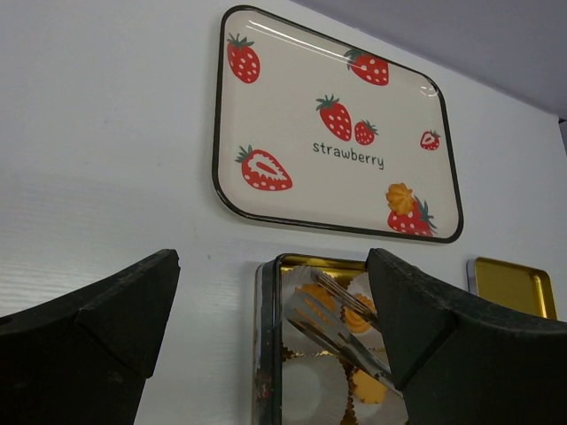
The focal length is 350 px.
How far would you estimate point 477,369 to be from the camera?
6.5 centimetres

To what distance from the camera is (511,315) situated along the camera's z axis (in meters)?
0.074

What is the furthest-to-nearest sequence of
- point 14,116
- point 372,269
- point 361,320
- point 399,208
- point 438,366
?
point 399,208 → point 361,320 → point 14,116 → point 372,269 → point 438,366

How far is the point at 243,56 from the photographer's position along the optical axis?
1.311 feet

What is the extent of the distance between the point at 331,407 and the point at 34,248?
0.287 m

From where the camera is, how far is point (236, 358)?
12.33 inches

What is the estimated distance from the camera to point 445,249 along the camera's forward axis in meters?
0.468

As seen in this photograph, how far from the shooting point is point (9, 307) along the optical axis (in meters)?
0.251

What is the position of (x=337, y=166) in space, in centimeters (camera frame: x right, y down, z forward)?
(6.2, -6.2, 42.0)

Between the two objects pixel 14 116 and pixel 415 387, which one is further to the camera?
pixel 14 116

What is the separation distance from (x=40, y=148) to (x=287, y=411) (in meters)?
0.313

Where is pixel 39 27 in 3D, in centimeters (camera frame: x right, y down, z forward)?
(-22.4, -17.3, 31.2)

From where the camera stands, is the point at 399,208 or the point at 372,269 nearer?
the point at 372,269

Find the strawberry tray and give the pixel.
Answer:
(292, 97)

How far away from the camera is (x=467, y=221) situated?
50.3 centimetres

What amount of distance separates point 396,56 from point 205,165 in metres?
0.371

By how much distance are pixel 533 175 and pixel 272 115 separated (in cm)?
51.5

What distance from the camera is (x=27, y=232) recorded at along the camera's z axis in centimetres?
26.8
